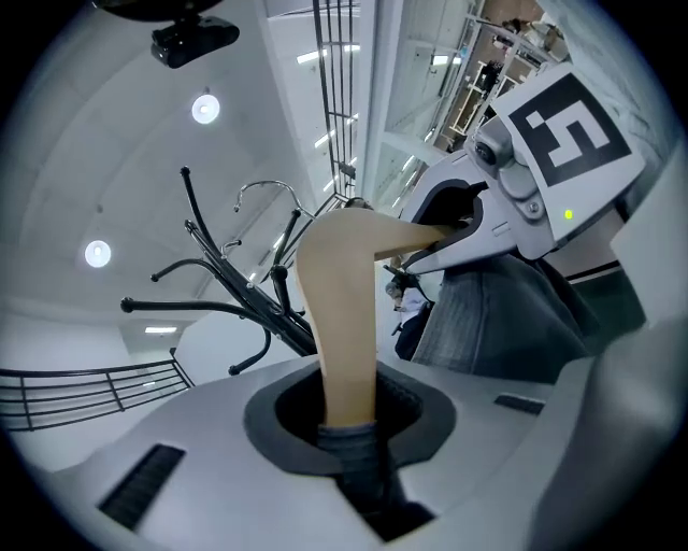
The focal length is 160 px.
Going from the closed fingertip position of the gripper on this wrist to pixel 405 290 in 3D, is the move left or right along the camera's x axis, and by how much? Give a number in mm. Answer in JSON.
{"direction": "right", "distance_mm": 742}

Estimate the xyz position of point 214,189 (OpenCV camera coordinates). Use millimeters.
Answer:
(-3350, -2200, 3230)

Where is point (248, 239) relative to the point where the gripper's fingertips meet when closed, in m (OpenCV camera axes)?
(-3.326, -1.298, 4.975)

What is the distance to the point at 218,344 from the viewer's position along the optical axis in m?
2.183

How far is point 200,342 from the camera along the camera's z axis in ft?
7.204

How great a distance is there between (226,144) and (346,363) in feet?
16.287

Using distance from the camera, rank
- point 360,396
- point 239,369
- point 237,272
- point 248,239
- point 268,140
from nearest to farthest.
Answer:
point 360,396 → point 239,369 → point 237,272 → point 268,140 → point 248,239

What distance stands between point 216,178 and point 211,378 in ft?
14.546

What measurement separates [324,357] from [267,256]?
22.320 ft

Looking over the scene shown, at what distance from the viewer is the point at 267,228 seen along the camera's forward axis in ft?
18.045

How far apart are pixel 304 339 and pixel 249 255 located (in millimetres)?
6320

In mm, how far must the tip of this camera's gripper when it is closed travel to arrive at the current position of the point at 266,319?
208

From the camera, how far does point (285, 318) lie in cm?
26.3

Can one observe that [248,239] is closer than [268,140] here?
No

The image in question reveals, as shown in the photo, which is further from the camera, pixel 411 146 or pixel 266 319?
pixel 411 146

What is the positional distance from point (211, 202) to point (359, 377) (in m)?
5.202

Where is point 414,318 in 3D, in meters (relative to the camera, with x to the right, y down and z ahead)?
(0.803, 0.493, 1.759)

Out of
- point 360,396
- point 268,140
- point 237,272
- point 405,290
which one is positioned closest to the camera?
point 360,396

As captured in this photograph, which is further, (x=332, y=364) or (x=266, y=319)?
(x=266, y=319)

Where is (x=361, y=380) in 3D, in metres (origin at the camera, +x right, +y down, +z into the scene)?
(0.009, 0.058, 0.081)

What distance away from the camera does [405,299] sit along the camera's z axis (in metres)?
1.887

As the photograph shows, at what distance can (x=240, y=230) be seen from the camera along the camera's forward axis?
15.440 feet

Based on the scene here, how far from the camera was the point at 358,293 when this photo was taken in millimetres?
95

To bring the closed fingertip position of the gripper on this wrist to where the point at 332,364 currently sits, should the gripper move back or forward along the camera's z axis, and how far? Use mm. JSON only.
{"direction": "back", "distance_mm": 29}

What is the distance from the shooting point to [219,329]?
7.425 ft

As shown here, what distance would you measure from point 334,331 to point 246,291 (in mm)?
269

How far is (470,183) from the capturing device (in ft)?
0.339
